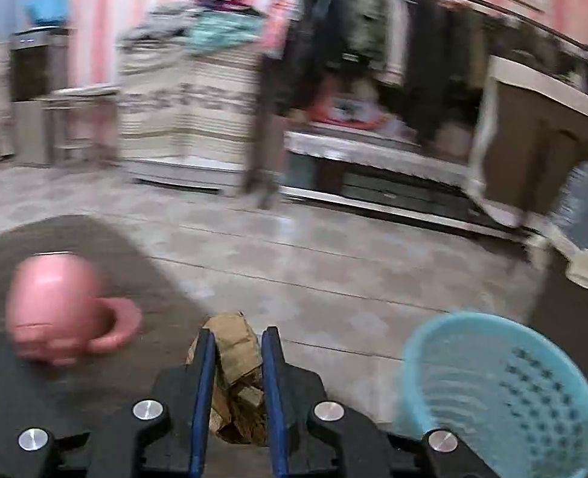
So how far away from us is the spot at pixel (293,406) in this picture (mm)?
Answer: 80
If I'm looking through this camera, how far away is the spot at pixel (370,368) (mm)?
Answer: 1000
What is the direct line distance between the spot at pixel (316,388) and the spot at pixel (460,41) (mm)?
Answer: 1946
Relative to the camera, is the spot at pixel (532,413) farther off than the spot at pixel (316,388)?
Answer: yes
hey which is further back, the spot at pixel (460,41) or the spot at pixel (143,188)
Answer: spot at pixel (143,188)
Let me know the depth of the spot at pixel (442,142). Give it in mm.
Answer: 2142
